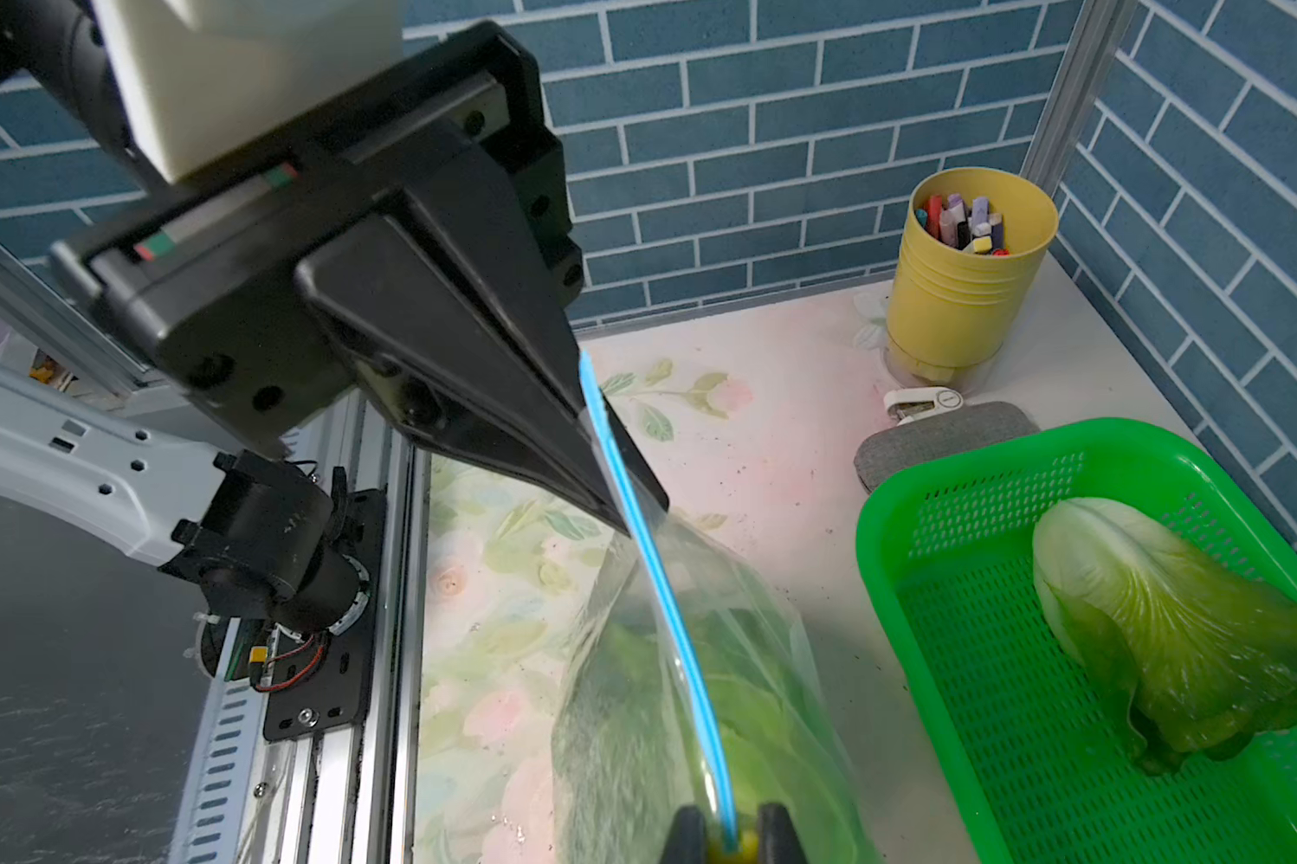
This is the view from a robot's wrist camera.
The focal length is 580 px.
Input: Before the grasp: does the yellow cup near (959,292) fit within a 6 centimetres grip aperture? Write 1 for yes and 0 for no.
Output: 0
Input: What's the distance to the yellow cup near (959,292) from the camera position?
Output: ~46.9 centimetres
